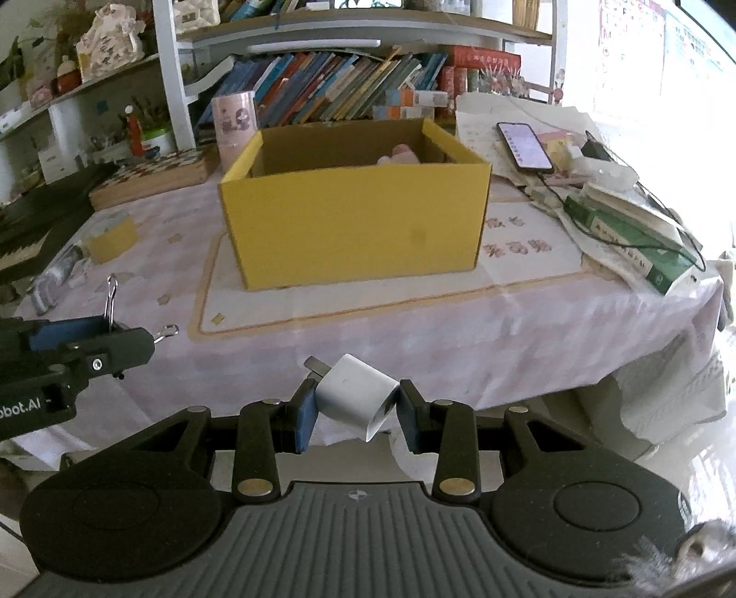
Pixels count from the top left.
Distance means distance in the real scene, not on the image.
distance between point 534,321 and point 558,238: 0.170 m
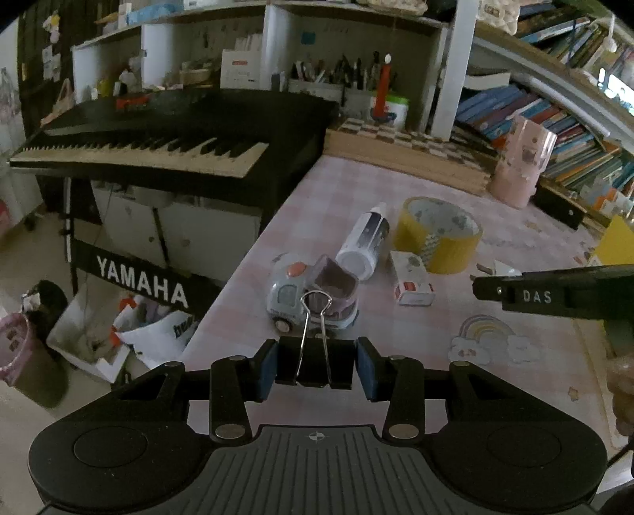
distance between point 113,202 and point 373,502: 1.254 m
